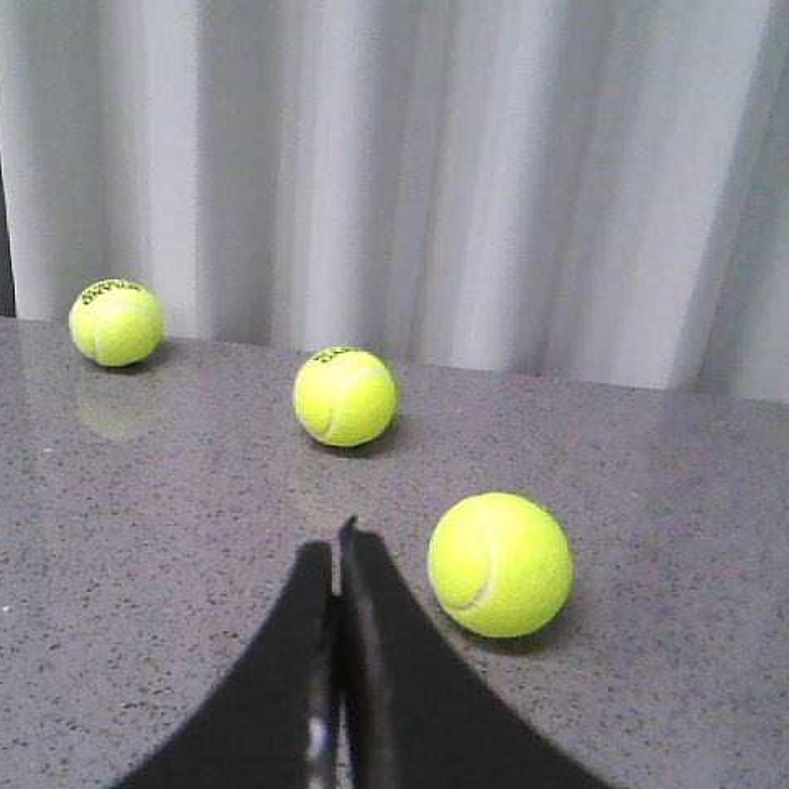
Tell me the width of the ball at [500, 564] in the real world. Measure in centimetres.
Around 6.5 centimetres across.

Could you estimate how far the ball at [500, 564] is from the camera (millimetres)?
Approximately 356 millimetres.

